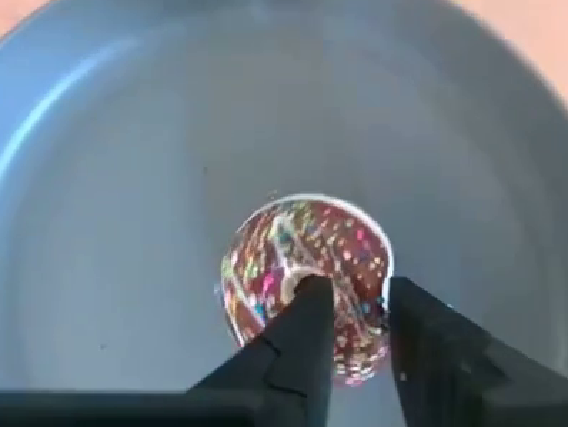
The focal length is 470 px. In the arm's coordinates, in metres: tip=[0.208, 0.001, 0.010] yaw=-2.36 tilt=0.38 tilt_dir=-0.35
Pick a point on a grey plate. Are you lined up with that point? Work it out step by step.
Grey plate: pixel (197, 90)
Spot straight below the gripper: (367, 306)
Gap right in the image: about -0.049 m
Gap up in the image: about 0.056 m
Image right, in the arm's axes = (cos(yaw), sin(yaw)) = (cos(-2.36), sin(-2.36)) = (-0.710, -0.704)
Image up, in the arm's axes = (-sin(yaw), cos(yaw)) = (0.704, -0.710)
Move = gap right * image right + gap up * image up = -0.049 * (-0.710, -0.704) + 0.056 * (0.704, -0.710) = (0.074, -0.005) m
Target = tip + move = (0.208, 0.001) + (0.074, -0.005) = (0.282, -0.004) m
Distance to move = sqrt(0.074^2 + (-0.005)^2) = 0.074 m
Lined up (within 0.02 m)? 0.074 >= 0.02, so no
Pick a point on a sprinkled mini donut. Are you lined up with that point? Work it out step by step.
Sprinkled mini donut: pixel (308, 234)
Spot straight below the gripper: (367, 306)
Gap right in the image: about -0.013 m
Gap up in the image: about 0.016 m
Image right, in the arm's axes = (cos(yaw), sin(yaw)) = (cos(-2.36), sin(-2.36)) = (-0.710, -0.704)
Image up, in the arm's axes = (-sin(yaw), cos(yaw)) = (0.704, -0.710)
Move = gap right * image right + gap up * image up = -0.013 * (-0.710, -0.704) + 0.016 * (0.704, -0.710) = (0.020, -0.002) m
Target = tip + move = (0.208, 0.001) + (0.020, -0.002) = (0.228, -0.001) m
Distance to move = sqrt(0.020^2 + (-0.002)^2) = 0.02010 m
Lined up (within 0.02 m)? 0.02010 >= 0.02, so no
